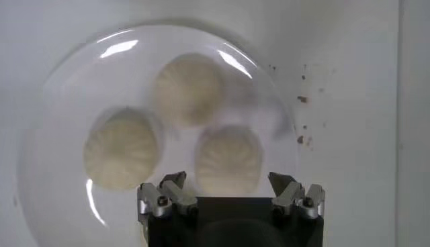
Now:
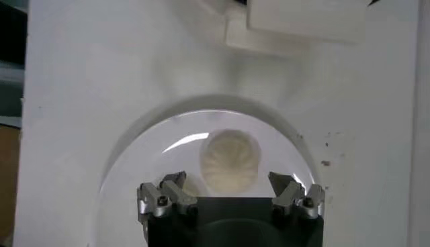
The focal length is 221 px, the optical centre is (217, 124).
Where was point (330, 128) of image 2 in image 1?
[306, 59]
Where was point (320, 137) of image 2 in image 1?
[296, 69]
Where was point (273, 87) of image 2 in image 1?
[239, 11]
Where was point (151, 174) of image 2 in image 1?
[97, 107]
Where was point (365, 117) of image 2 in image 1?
[346, 48]
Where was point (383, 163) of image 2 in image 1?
[368, 100]
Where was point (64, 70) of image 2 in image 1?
out of view
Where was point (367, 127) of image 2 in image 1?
[349, 59]
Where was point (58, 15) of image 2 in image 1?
out of view
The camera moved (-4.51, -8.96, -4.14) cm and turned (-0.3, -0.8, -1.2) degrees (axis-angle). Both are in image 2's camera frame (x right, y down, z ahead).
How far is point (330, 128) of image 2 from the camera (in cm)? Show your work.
In image 1: (306, 59)
Lens distortion: small
With the camera's turn undone = (306, 59) rotated by (0.3, 0.8, 1.2) degrees = (311, 59)
Shift in y = 59 - 128 = -69 px
Pixels from centre = 59 - 124 = -65 px
Depth = (focal length * move down - pixels from centre * move ahead) / shift = (221 * (-8.96) - (-65) * (-4.14)) / (-69) = (-1980.16 - 269.1) / (-69) = -2249.26 / (-69) = 32.6 cm
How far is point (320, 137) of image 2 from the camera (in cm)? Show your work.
In image 1: (296, 69)
Lens distortion: small
With the camera's turn undone = (296, 69) rotated by (0.3, 0.8, 1.2) degrees = (301, 69)
Shift in y = 69 - 137 = -68 px
Pixels from centre = 69 - 124 = -55 px
Depth = (focal length * move down - pixels from centre * move ahead) / shift = (221 * (-8.96) - (-55) * (-4.14)) / (-68) = (-1980.16 - 227.7) / (-68) = -2207.86 / (-68) = 32.5 cm
